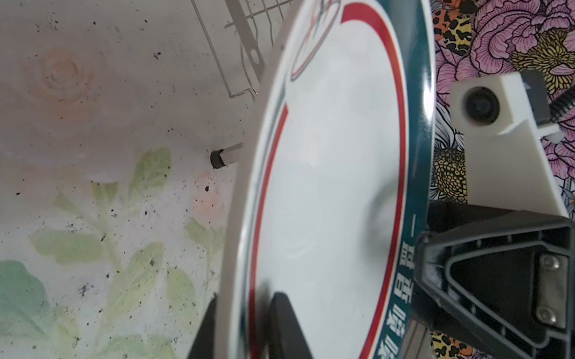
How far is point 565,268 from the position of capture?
18.7 cm

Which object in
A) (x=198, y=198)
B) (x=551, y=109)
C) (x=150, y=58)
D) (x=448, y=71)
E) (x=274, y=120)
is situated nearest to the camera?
(x=274, y=120)

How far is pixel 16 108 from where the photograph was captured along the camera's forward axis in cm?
20.0

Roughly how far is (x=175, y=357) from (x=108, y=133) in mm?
159

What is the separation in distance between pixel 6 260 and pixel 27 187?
1.49 inches

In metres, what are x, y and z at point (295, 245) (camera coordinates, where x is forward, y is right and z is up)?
(0.116, 0.002, -0.018)

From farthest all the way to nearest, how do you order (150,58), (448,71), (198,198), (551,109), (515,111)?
(448,71) > (198,198) > (150,58) > (551,109) > (515,111)

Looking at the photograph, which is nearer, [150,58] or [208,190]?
[150,58]

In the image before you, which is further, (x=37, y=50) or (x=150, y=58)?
(x=150, y=58)

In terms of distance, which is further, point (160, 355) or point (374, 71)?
point (160, 355)

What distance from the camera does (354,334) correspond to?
0.549ft

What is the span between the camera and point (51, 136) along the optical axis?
21.6 cm

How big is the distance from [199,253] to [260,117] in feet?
0.874

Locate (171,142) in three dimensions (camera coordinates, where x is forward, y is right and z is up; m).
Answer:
(0.299, -0.099, 0.030)

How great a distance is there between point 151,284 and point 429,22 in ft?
0.779

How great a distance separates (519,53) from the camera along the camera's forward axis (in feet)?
2.078

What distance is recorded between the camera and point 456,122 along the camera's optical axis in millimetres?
235

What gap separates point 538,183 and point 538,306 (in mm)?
65

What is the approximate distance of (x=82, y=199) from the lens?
0.755ft

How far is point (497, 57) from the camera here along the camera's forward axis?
0.650 metres

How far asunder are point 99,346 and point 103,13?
0.219 metres

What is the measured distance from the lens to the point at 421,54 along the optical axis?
0.170m

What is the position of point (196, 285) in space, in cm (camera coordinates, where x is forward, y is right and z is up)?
(30.5, -7.5, -7.7)
